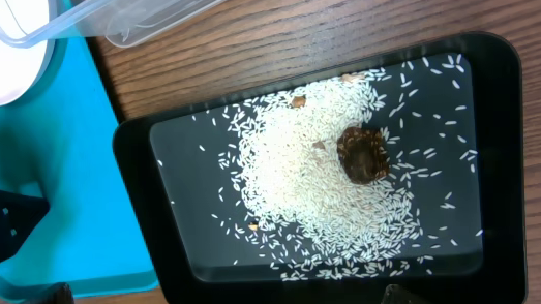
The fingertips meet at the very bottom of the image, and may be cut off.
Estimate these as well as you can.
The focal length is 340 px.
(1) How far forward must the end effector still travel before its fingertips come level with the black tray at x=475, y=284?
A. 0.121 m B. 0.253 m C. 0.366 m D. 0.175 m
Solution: A.
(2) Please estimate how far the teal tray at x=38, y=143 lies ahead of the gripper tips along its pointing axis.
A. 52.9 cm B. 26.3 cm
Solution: B.
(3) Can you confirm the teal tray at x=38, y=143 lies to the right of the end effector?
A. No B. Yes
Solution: A.
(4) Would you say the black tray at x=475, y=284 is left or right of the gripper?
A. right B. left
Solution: A.
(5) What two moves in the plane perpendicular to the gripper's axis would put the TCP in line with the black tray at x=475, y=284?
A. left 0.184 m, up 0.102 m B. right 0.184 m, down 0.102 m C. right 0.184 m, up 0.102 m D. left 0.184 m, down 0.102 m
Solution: B.
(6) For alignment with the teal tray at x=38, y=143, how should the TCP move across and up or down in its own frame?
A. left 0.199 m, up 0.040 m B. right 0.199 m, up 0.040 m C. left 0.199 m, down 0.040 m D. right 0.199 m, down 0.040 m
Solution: C.
